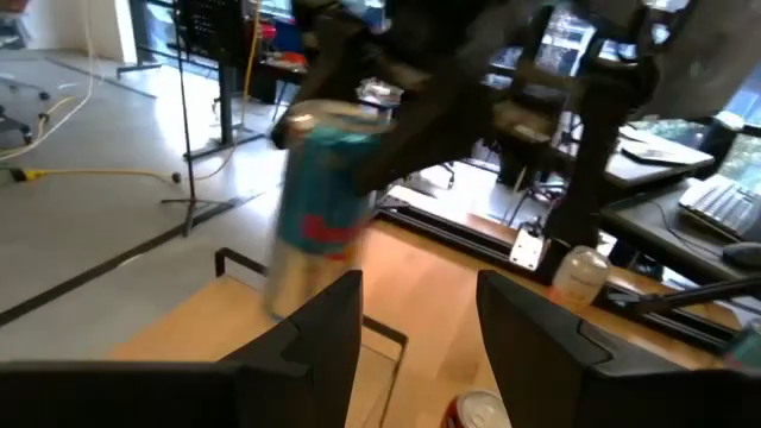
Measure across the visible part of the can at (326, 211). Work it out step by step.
True size ≈ 4.5 cm
Opposite edges: (280, 206), (368, 217)
Size in pixels = sqrt((368 - 280)^2 + (217 - 206)^2) = 89 px
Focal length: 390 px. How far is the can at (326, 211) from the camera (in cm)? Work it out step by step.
Distance from the camera = focal length * true size / size in pixels = 390 * 4.5 / 89 = 19.7 cm
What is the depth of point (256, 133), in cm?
336.2
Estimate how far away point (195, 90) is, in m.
3.78
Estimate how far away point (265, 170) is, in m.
2.83
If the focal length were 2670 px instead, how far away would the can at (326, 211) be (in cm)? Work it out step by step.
Distance from the camera = focal length * true size / size in pixels = 2670 * 4.5 / 89 = 135.0 cm
